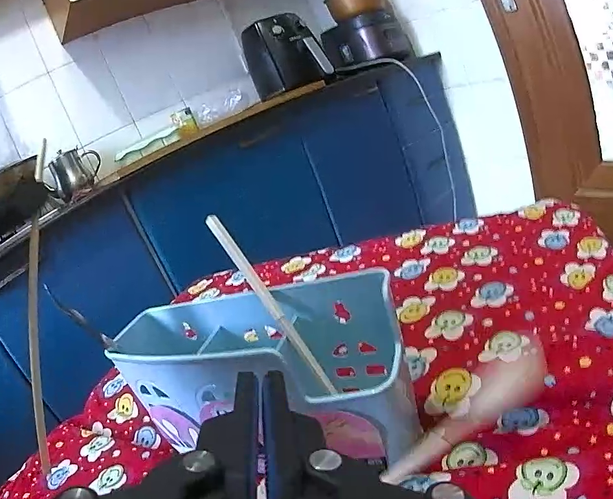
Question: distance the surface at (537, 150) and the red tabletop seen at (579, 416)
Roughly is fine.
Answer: 132 centimetres.

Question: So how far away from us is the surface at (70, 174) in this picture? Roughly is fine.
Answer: 101 centimetres.

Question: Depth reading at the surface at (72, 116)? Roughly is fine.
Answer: 108 centimetres.

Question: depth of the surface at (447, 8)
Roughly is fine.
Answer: 121 centimetres.

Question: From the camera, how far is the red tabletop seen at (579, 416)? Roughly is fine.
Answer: 20 centimetres.

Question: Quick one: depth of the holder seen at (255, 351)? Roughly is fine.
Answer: 19 centimetres.

